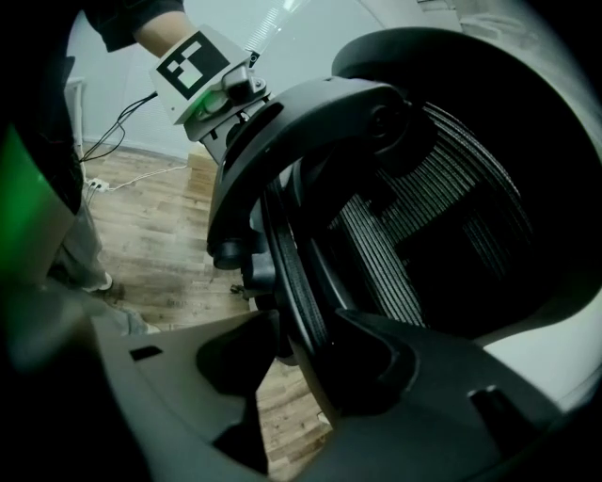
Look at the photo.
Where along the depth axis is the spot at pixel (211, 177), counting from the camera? 1085 millimeters
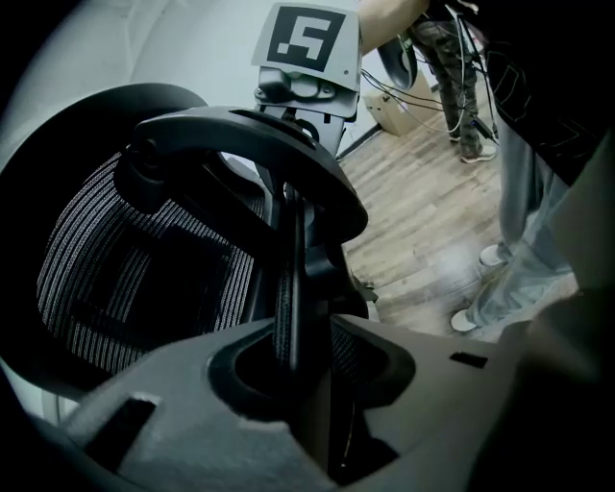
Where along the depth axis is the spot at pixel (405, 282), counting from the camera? 796 millimeters
